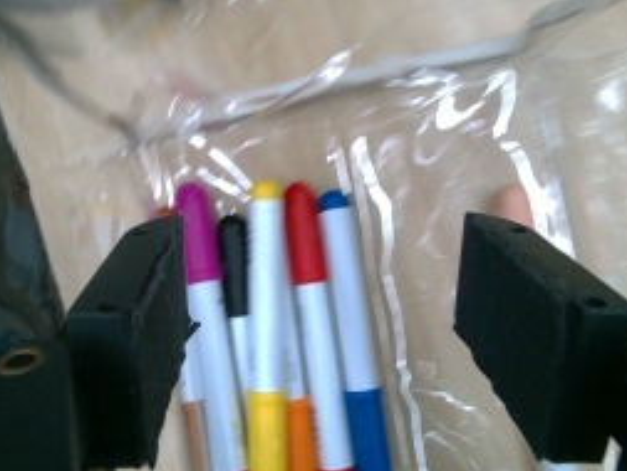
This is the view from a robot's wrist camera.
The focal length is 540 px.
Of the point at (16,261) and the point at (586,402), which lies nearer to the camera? the point at (586,402)
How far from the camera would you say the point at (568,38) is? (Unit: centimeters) 26.5 cm
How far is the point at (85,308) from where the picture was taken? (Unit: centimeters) 6.9 cm
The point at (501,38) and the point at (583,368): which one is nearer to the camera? the point at (583,368)
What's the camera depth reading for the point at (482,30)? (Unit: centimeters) 26.5 cm
